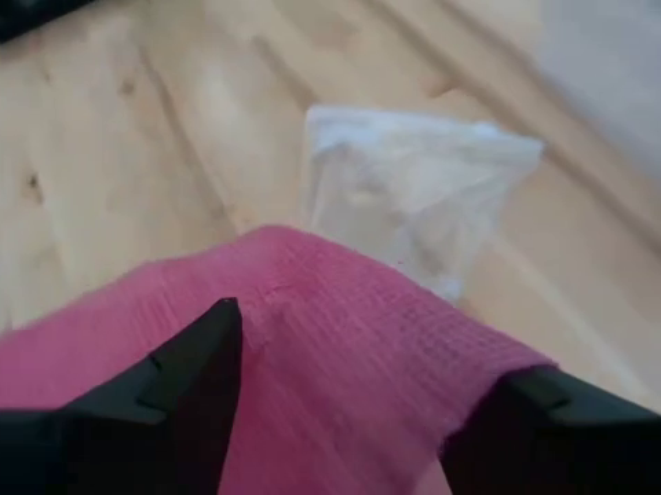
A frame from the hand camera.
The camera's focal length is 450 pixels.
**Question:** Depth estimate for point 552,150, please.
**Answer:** Roughly 32.9 centimetres.

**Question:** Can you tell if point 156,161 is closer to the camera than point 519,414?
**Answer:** No.

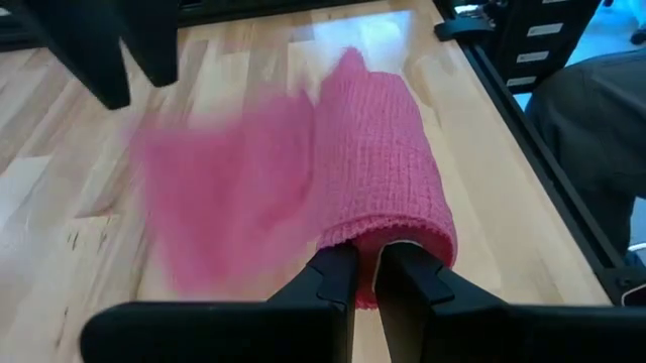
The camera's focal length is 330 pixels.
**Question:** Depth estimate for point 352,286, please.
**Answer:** Roughly 7.2 centimetres.

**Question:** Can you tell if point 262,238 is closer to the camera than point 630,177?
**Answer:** Yes.

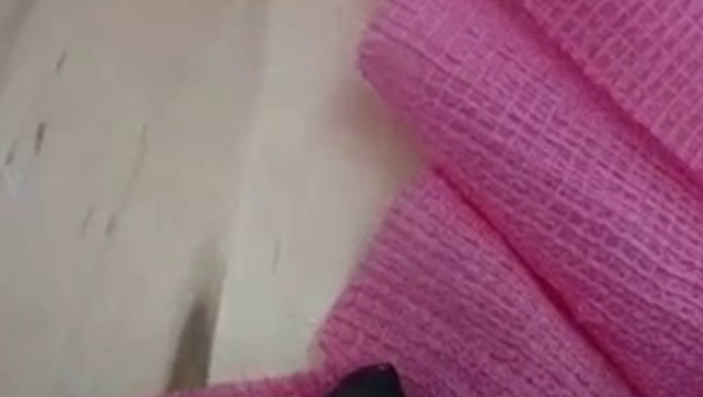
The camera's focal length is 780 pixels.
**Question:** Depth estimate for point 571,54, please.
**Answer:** Roughly 11.6 centimetres.

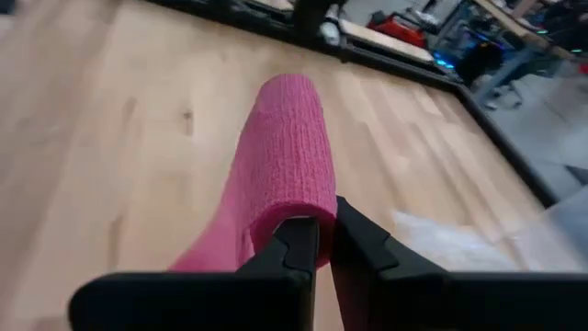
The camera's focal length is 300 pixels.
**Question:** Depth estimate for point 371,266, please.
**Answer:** Roughly 6.2 centimetres.

